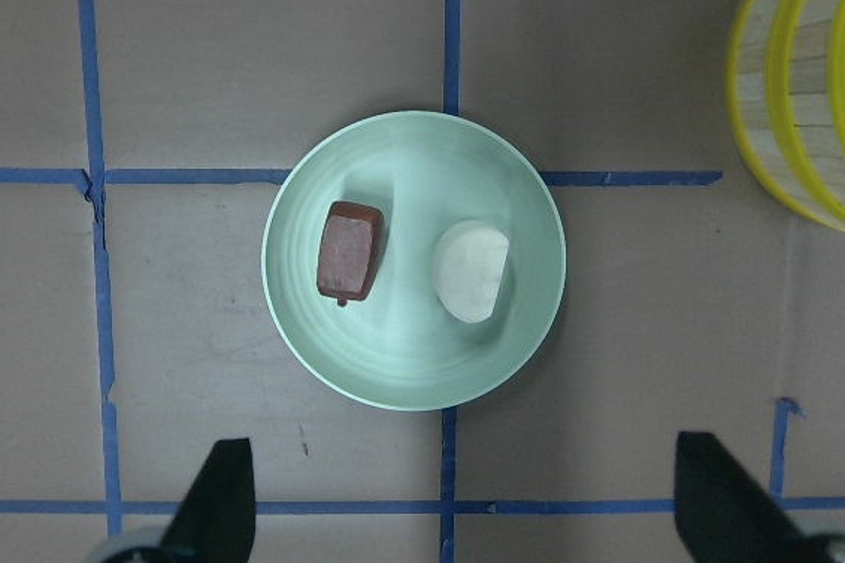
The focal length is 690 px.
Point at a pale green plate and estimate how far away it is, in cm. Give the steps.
Position in the image: (390, 350)
Opposite edges: (263, 261), (565, 261)
Span in pixels = 565 - 263 = 302 px
True span ~ 19.7 cm
Depth = focal length * true span / span in pixels = 690 * 19.7 / 302 = 45.0 cm
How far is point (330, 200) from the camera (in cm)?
46.6
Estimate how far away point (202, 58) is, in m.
0.457
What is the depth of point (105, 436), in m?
0.490
